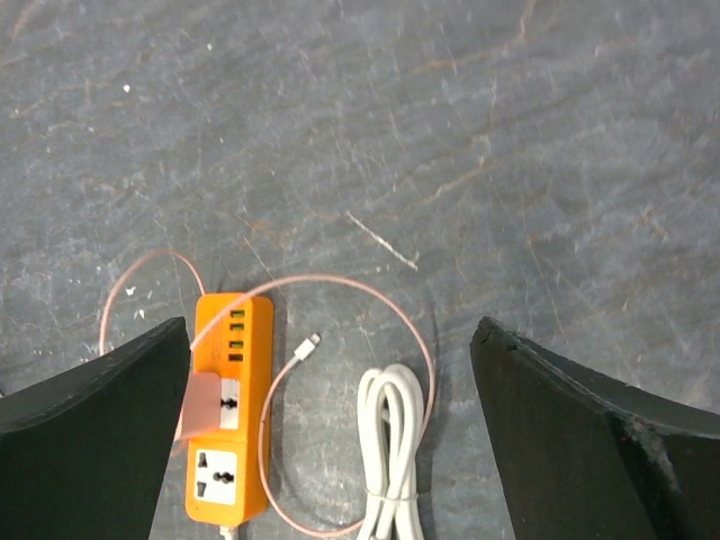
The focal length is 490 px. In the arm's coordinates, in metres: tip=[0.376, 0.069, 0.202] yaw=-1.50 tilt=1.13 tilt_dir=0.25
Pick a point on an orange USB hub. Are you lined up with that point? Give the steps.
Orange USB hub: pixel (226, 500)
Where the gripper would land if it went straight down: (435, 353)
Error right in the picture ≈ -0.140 m
Error up in the picture ≈ -0.098 m
Picture right, in the arm's axes = (cos(yaw), sin(yaw)) = (cos(-1.50), sin(-1.50)) = (0.071, -0.997)
Picture up, in the arm's axes = (-sin(yaw), cos(yaw)) = (0.997, 0.071)
Move = error right × picture right + error up × picture up = -0.140 × (0.071, -0.997) + (-0.098) × (0.997, 0.071) = (-0.108, 0.133) m
New position = tip + move = (0.376, 0.069) + (-0.108, 0.133) = (0.268, 0.202) m
Distance to move = √((-0.108)² + 0.133²) = 0.171 m
Lined up (within 0.02 m)? 0.171 ≥ 0.02, so no
